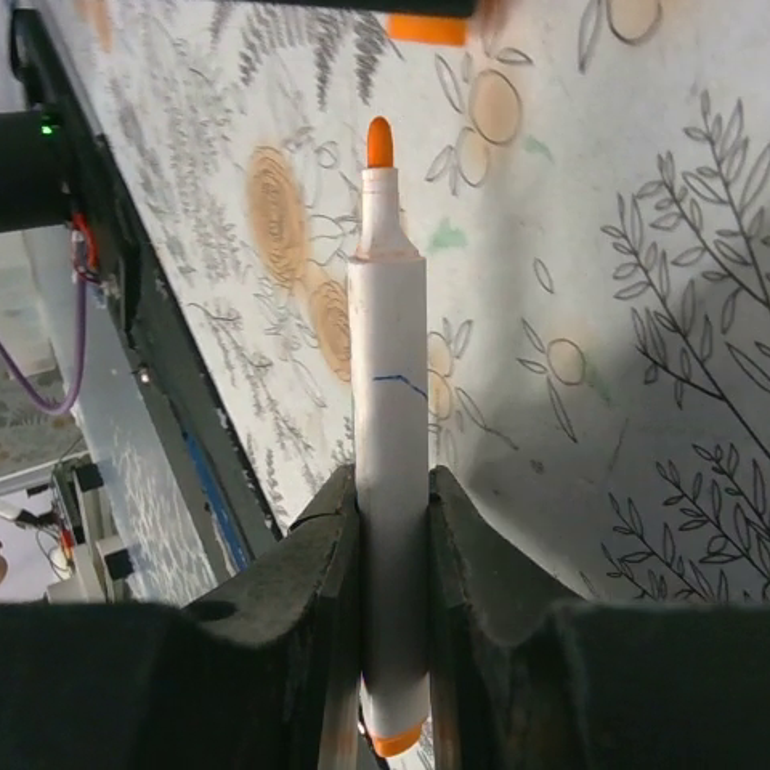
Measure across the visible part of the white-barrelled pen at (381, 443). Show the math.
Actual size ≈ 1.2 cm
Endpoints: (355, 444), (427, 442)
Size in pixels = √((427 − 355)² + (444 − 442)²) = 72 px
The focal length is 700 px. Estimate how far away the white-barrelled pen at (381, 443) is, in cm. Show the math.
Distance = focal length × actual size / size in pixels = 700 × 1.2 / 72 = 11.7 cm
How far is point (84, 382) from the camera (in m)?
0.663
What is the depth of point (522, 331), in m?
0.123
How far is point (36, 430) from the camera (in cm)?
213.3
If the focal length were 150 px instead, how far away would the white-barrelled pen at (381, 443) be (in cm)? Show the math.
Distance = focal length × actual size / size in pixels = 150 × 1.2 / 72 = 2.5 cm
